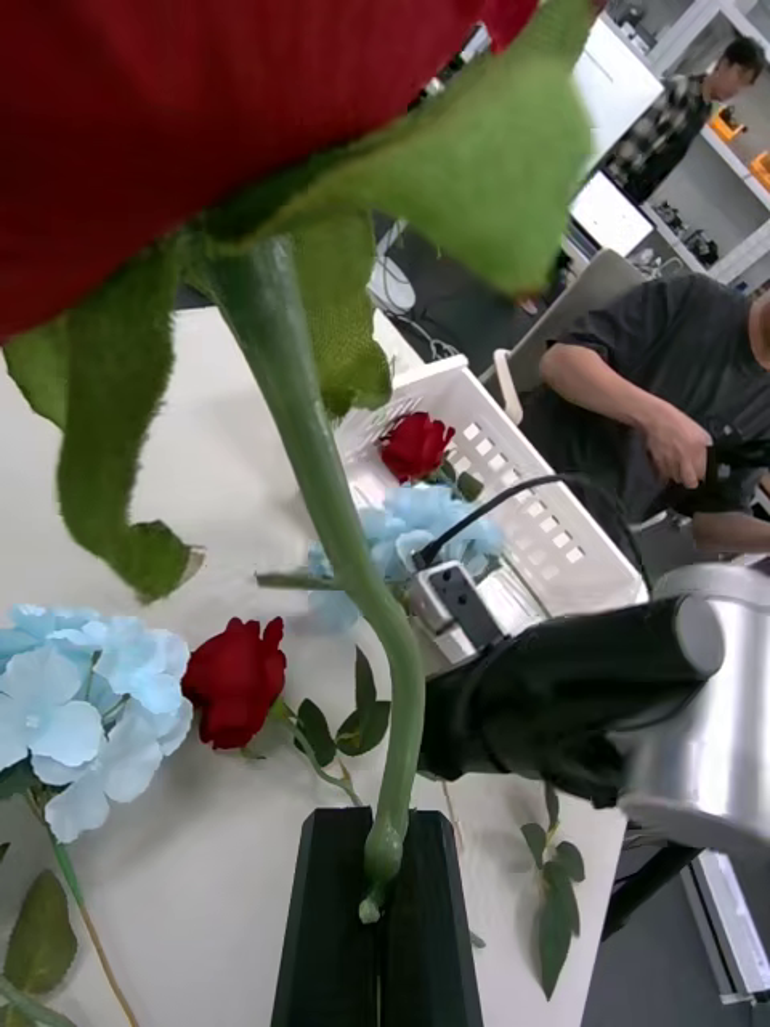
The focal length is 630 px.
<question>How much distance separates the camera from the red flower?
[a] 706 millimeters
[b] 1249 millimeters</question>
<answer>[a]</answer>
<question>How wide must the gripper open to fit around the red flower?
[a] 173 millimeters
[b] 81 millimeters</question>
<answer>[b]</answer>
